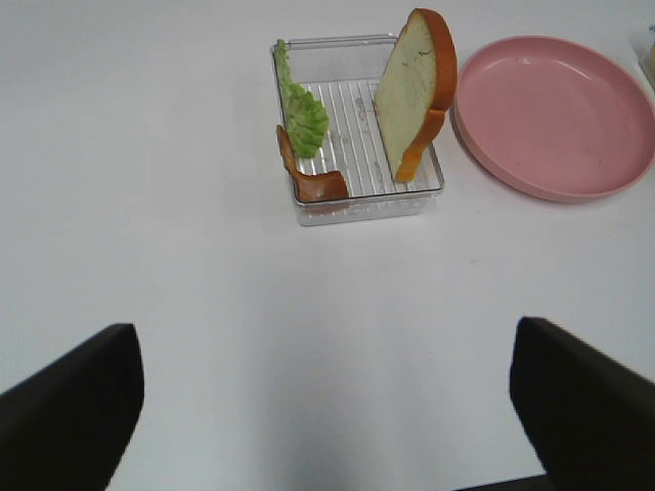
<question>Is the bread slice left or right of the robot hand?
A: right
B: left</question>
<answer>A: right</answer>
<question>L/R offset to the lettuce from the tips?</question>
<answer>Left: 11 millimeters</answer>
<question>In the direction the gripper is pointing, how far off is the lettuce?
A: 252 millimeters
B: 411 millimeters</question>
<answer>B: 411 millimeters</answer>
